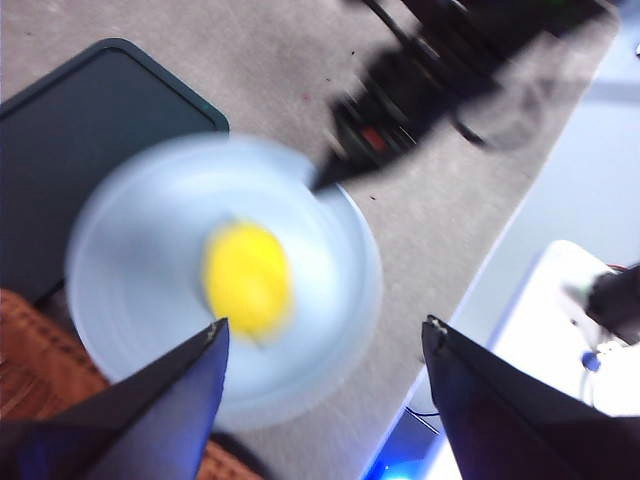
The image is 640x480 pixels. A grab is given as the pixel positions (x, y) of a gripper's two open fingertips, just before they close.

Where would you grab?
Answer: [[188, 267], [294, 272]]

